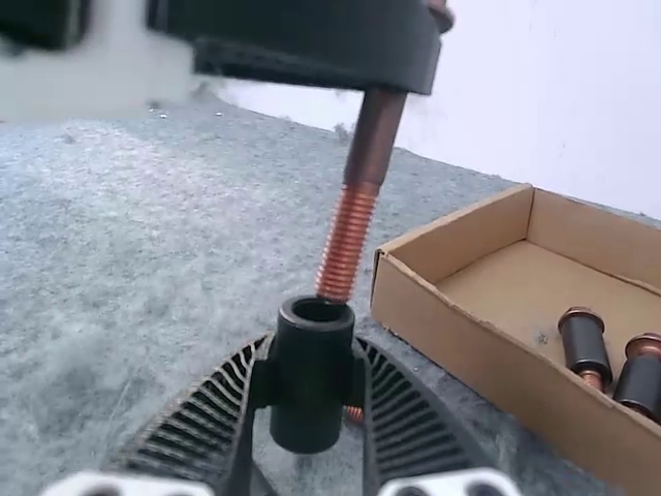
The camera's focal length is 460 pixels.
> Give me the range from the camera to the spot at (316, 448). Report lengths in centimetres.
11.3 centimetres
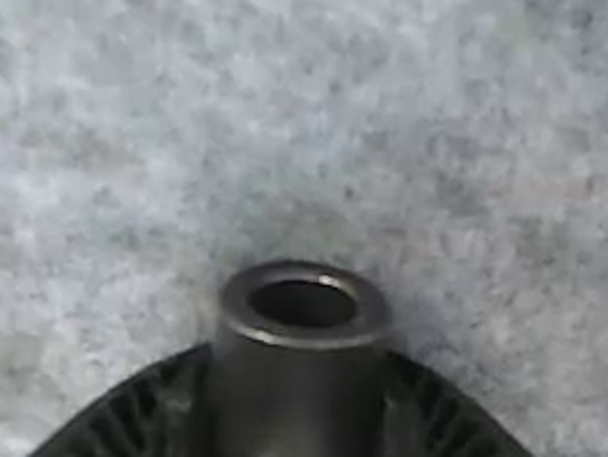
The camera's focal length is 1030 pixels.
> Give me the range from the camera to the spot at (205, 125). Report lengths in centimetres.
10.8 centimetres
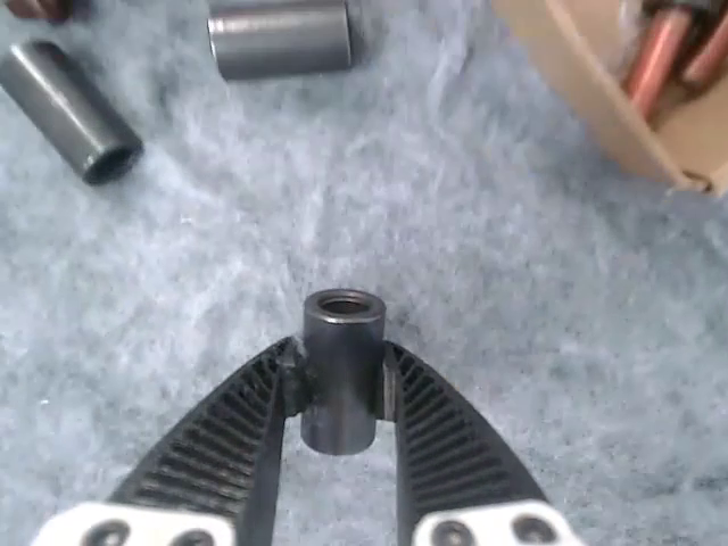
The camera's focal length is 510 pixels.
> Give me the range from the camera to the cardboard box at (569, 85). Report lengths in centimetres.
13.3 centimetres
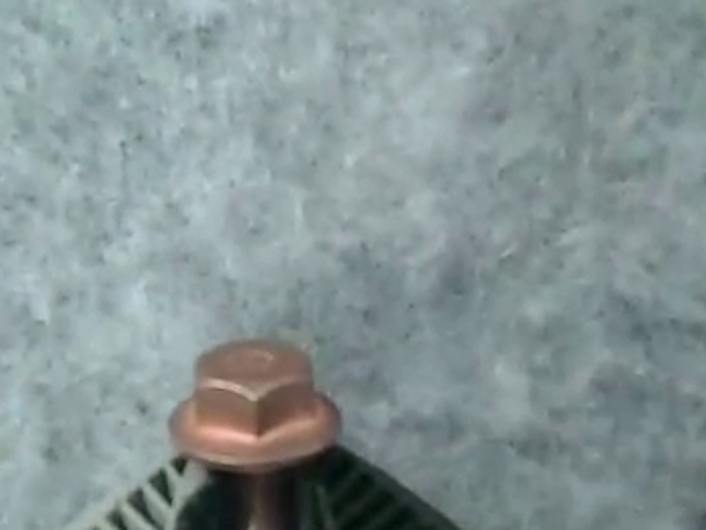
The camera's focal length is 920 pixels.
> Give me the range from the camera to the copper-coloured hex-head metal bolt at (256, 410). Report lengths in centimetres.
10.3 centimetres
